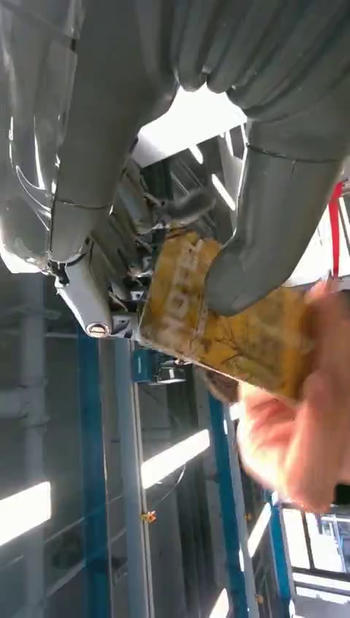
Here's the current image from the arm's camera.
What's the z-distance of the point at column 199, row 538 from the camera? The depth is 3.49 m.
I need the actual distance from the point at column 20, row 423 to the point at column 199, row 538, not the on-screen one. Around 2.63 m.
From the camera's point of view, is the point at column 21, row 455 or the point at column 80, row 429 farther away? the point at column 80, row 429
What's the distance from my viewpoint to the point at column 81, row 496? Estimated at 2.30 m.
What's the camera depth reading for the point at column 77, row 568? 2.20 m from the camera.
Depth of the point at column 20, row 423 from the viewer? Close to 2.09 m.
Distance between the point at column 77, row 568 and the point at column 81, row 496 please My estimate is 0.47 m.
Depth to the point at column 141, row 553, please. Around 2.32 m.
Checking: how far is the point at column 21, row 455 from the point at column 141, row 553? That's roughly 1.18 m.
